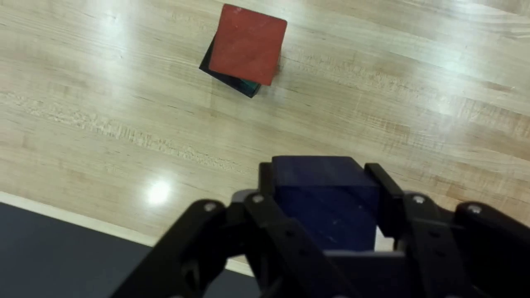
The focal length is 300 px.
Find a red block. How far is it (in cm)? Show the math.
Location: (251, 31)
Opposite edges: (215, 36), (279, 53)
Span in the image = sqrt((279 - 215)^2 + (53 - 36)^2) = 66 px
Real span ≈ 5.0 cm
Depth = focal length * real span / span in the image = 300 * 5.0 / 66 = 22.7 cm
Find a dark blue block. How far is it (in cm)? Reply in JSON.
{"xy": [326, 193], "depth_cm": 13.9}
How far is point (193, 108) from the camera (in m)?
0.409
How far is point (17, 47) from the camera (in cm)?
40.7
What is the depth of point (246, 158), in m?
0.420
